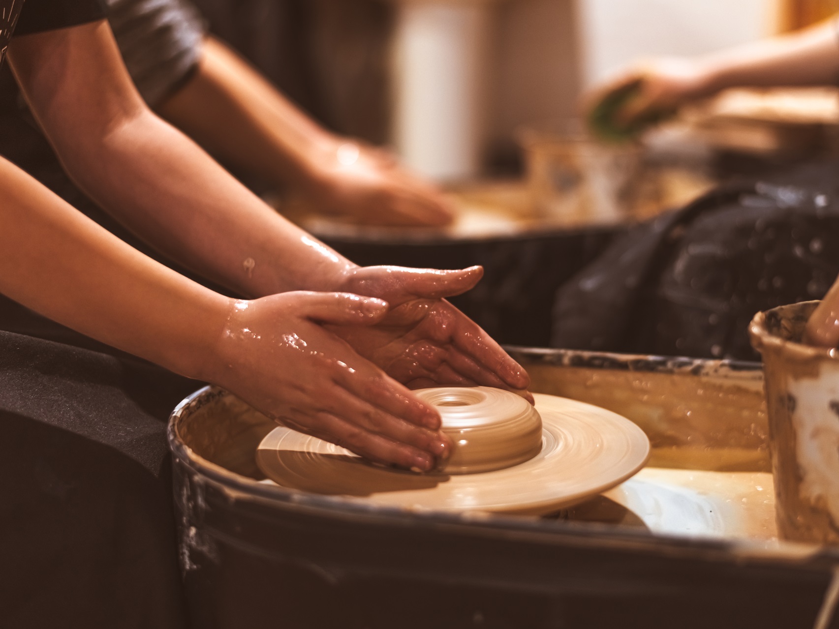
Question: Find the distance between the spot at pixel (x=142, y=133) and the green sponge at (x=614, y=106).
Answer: about 85.8 cm

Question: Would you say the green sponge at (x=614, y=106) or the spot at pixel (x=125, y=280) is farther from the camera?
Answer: the green sponge at (x=614, y=106)

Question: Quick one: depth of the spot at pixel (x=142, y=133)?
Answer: about 87.0 cm

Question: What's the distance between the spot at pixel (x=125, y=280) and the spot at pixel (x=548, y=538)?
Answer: about 29.1 cm

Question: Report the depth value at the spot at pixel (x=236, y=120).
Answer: about 131.9 cm

